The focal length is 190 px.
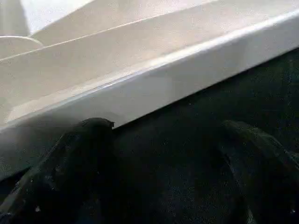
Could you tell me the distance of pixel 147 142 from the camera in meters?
0.12

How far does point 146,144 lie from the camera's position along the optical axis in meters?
0.12

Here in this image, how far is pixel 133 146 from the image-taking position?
118 mm

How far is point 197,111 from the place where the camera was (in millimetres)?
131

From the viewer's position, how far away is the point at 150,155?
0.12 meters
